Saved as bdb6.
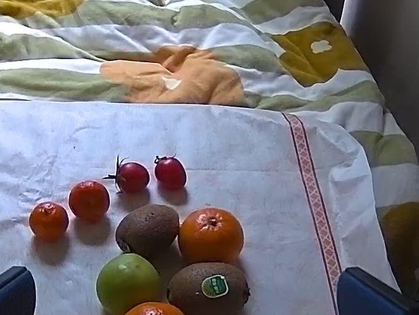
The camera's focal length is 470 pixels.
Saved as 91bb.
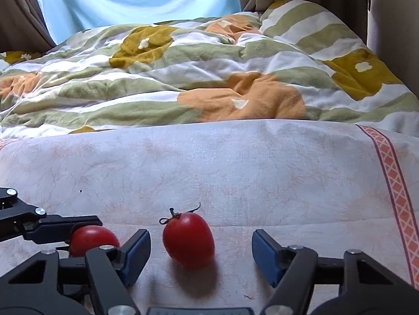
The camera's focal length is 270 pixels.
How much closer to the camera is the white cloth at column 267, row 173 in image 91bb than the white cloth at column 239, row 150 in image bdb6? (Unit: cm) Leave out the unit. 34.4
